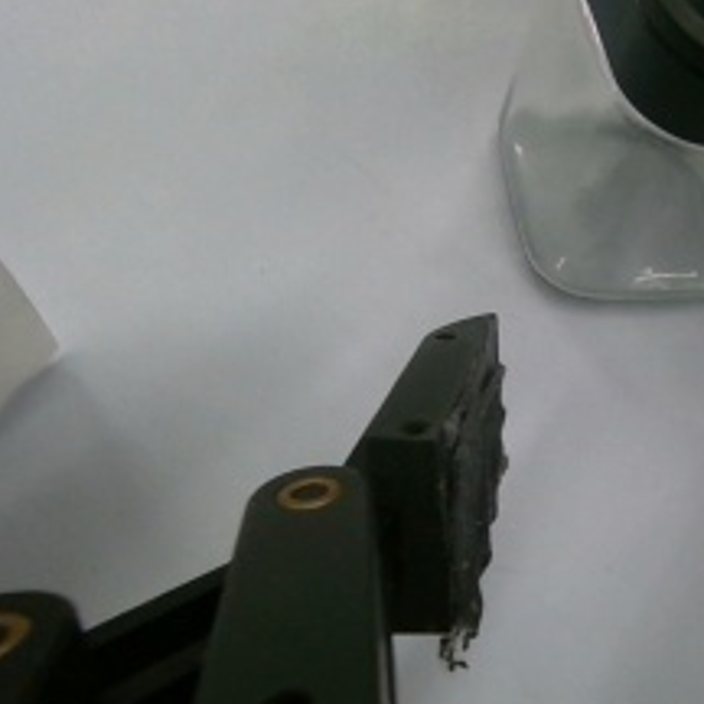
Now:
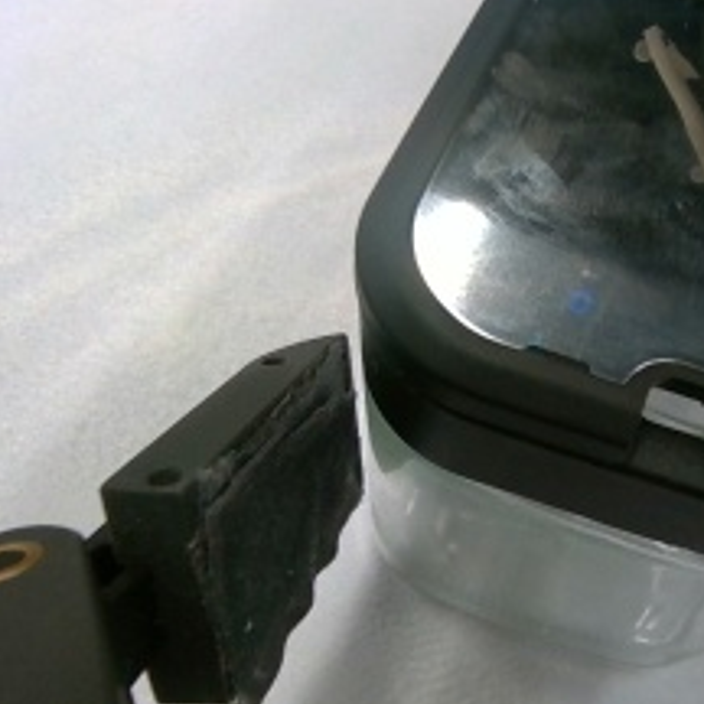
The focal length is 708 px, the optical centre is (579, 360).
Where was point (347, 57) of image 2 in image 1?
out of view
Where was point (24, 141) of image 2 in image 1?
out of view
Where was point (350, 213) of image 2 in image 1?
out of view
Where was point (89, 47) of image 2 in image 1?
out of view
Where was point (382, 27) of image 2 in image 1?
out of view
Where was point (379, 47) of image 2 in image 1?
out of view
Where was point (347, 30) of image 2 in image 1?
out of view
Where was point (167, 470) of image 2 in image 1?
on the gripper
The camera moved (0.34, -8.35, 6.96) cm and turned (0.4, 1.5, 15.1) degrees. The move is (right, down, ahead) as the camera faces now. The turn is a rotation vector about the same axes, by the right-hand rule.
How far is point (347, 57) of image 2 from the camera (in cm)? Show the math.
In image 1: out of view, so can't triangulate
Depth by eye ≈ 20.4 cm
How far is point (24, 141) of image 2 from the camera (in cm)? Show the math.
In image 1: out of view, so can't triangulate
Depth by eye ≈ 16.4 cm
